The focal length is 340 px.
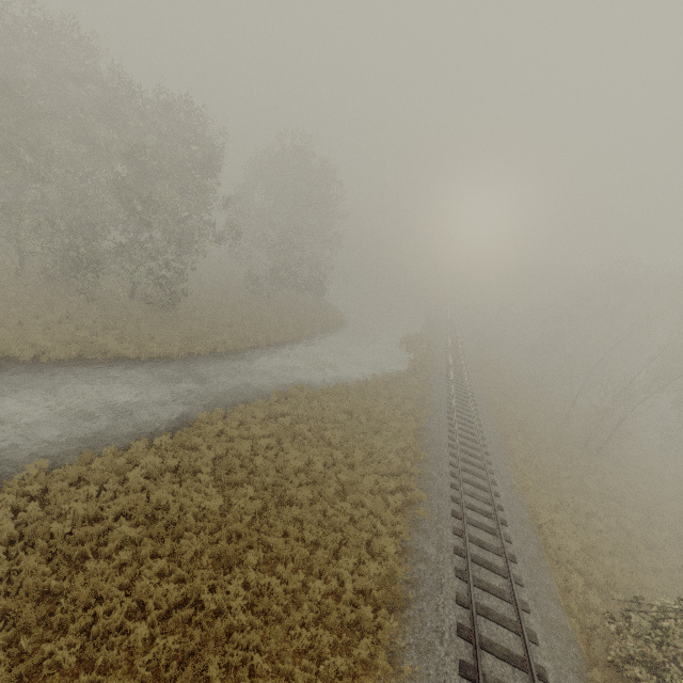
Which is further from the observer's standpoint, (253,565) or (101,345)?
(101,345)

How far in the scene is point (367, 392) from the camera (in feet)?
78.9

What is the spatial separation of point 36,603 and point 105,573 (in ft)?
4.35

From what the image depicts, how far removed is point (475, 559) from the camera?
1238cm

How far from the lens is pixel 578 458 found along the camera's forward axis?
25422 millimetres

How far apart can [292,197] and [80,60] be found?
19.0 m

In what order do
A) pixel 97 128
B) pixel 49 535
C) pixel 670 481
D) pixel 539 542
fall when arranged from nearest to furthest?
pixel 49 535 < pixel 539 542 < pixel 97 128 < pixel 670 481

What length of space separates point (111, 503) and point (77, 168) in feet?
71.3

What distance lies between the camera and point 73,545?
30.4ft

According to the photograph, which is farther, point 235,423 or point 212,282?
point 212,282

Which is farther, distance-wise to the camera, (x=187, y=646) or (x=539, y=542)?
(x=539, y=542)

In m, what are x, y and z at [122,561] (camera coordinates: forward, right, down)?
(9.34, -6.00, 6.03)

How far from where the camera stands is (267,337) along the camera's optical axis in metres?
27.9

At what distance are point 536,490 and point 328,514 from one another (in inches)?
529

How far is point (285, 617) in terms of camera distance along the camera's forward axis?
900 centimetres

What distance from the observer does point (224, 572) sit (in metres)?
9.95

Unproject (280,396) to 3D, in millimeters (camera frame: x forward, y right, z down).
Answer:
(19766, -3552, 3181)

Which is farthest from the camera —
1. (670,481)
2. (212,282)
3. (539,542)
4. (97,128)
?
(212,282)

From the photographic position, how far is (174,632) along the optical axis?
8.26 meters
